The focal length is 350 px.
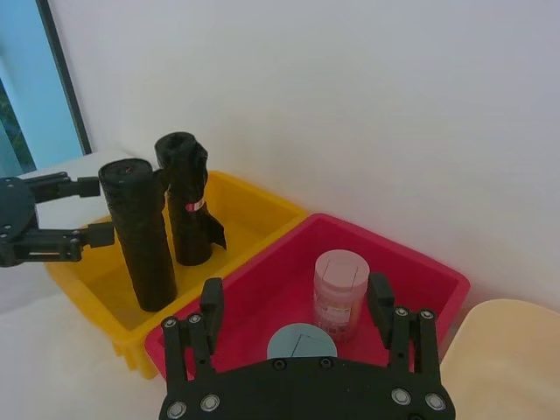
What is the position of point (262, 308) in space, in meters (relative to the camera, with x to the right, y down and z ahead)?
(-0.020, 0.105, 0.365)

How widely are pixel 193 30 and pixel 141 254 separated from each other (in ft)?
0.980

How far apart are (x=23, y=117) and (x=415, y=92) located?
4.462 feet

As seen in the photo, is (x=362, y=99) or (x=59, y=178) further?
(x=362, y=99)

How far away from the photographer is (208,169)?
540 mm

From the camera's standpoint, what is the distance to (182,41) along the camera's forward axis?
462 millimetres

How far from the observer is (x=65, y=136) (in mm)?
973

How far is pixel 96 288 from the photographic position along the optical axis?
0.389 m

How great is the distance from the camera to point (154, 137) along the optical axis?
0.608 metres

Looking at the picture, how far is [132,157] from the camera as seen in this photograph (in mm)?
690

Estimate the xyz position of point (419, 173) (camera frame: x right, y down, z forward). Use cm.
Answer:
(13.1, -3.5, 32.6)

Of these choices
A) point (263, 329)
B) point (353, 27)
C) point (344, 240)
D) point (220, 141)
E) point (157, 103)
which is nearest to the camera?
point (353, 27)

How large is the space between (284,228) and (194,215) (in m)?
0.102

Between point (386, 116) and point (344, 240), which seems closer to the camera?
point (386, 116)

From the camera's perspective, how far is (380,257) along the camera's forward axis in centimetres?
36.8

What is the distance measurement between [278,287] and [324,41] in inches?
10.15

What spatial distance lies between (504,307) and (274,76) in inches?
12.73

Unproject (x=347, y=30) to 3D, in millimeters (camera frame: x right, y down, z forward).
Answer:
(61, -165, 314)

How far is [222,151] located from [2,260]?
314mm

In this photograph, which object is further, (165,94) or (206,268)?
(165,94)

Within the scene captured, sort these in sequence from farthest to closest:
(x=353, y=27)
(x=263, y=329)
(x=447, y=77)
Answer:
1. (x=263, y=329)
2. (x=353, y=27)
3. (x=447, y=77)

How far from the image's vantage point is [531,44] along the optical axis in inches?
9.25

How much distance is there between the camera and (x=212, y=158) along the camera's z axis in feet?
1.721
